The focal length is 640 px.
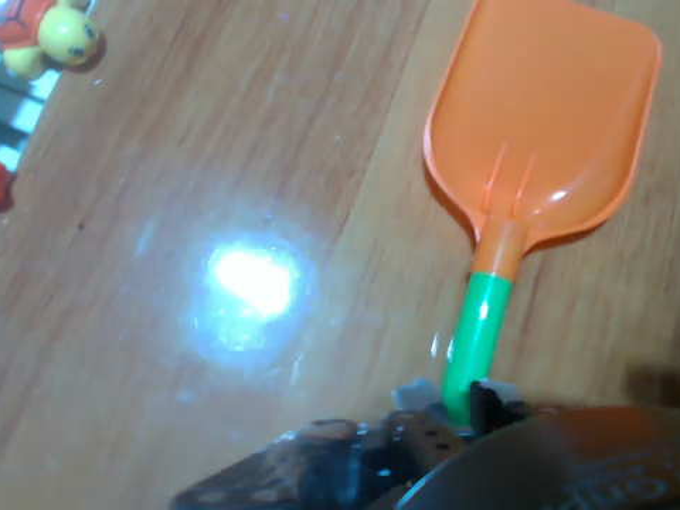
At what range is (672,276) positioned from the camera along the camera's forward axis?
1.070ft

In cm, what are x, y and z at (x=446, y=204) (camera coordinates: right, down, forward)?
(5.5, -2.6, 32.9)

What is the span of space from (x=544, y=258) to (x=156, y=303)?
0.196m

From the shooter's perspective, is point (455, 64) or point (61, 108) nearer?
point (455, 64)

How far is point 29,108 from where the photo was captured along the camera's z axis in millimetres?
332

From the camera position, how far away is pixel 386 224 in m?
0.327

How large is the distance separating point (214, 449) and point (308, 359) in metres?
0.061

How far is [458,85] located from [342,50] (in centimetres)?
6.8

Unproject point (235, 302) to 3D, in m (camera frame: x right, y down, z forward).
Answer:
(-0.052, 0.024, 0.318)

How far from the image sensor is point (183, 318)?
0.316 metres

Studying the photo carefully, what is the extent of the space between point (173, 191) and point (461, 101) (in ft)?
0.493

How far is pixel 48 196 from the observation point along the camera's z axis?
0.324 m

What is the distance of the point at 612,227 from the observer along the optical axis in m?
0.329

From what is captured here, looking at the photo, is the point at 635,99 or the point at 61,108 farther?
the point at 61,108

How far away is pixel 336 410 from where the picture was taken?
0.311 metres

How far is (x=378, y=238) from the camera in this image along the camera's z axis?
32.5cm

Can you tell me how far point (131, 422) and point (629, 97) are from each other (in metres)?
0.286

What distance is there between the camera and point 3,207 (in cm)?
32.2

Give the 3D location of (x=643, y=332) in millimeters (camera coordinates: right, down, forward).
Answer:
(152, 39, 321)

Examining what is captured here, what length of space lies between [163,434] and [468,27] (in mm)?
244
